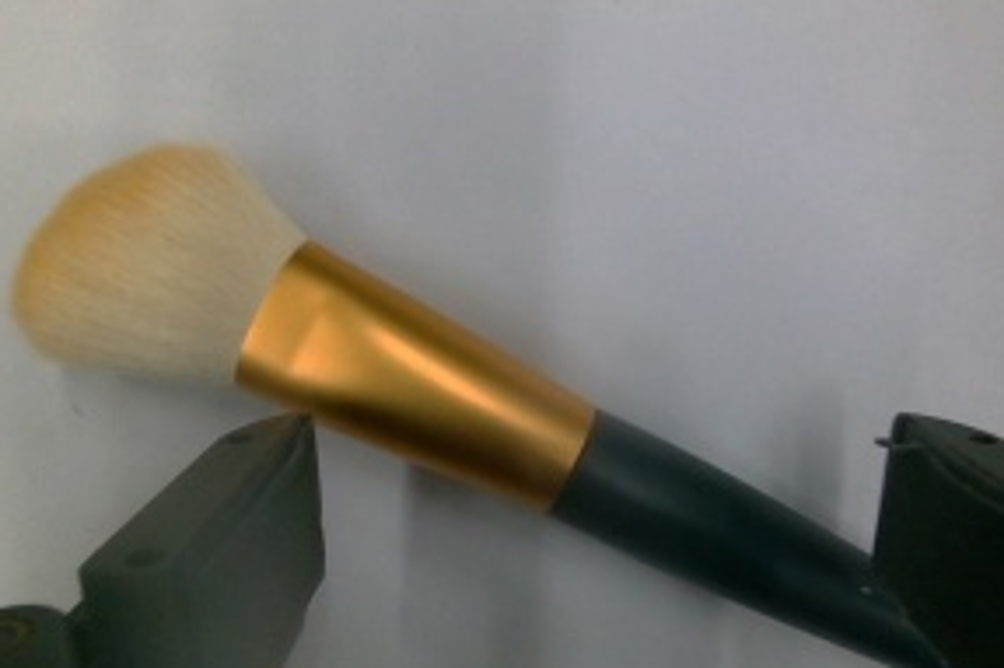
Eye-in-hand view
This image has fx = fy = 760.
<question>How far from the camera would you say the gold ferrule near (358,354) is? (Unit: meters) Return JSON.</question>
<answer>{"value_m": 0.102}</answer>
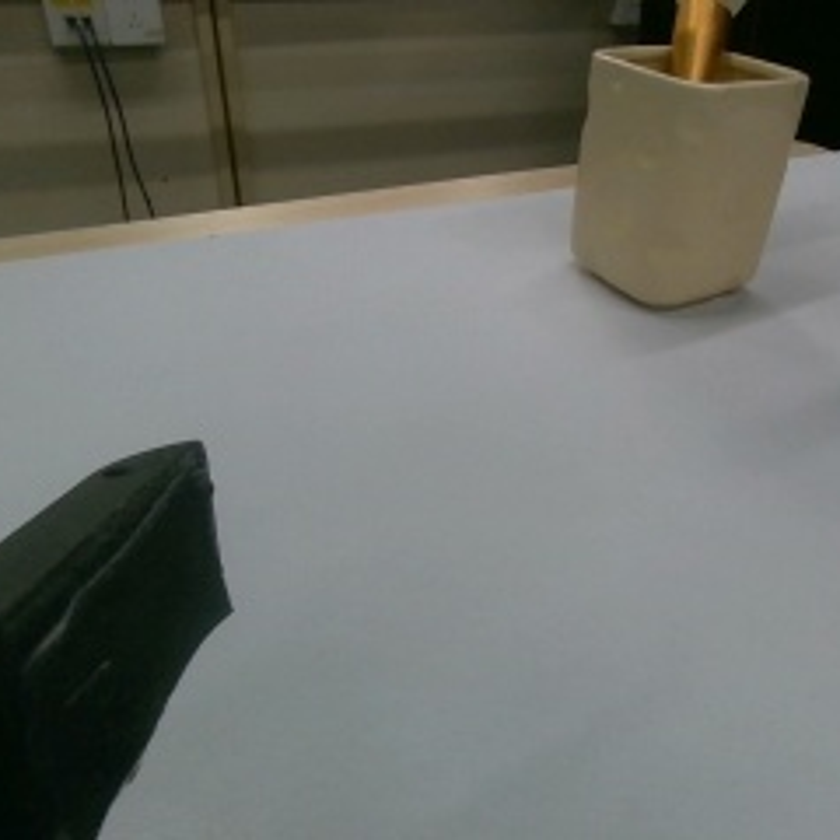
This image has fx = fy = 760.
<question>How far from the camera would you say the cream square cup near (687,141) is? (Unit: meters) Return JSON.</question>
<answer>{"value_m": 0.326}</answer>
